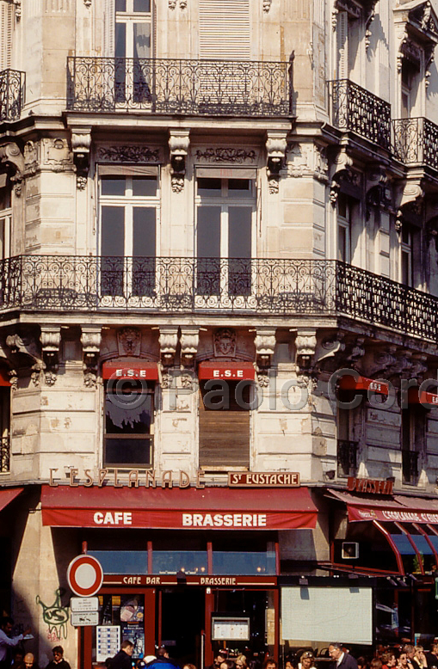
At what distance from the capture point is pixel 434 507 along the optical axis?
109 feet

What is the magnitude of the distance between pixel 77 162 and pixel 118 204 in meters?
1.15

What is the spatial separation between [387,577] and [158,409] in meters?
6.05

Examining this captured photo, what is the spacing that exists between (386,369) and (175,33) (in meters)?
8.21

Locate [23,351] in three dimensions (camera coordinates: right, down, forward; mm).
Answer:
(-3741, 321, 28603)

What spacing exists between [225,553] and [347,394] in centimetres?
461

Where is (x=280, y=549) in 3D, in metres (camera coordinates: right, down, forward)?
(1.20, 4.14, 28.75)

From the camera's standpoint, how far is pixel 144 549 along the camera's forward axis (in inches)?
1116

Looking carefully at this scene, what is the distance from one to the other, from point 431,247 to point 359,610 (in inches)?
462

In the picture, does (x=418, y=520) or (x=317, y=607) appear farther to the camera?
(x=418, y=520)

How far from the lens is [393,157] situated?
3269cm

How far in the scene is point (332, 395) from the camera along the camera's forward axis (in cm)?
2988

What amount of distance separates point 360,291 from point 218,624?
24.0 ft

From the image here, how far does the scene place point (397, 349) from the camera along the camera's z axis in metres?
31.7

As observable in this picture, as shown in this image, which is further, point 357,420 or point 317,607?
point 357,420

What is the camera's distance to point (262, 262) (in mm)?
29018

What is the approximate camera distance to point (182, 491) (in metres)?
28.5

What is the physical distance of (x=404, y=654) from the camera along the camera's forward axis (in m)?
28.4

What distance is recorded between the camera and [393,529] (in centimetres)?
3052

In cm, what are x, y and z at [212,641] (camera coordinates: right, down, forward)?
(-11, 581, 2814)
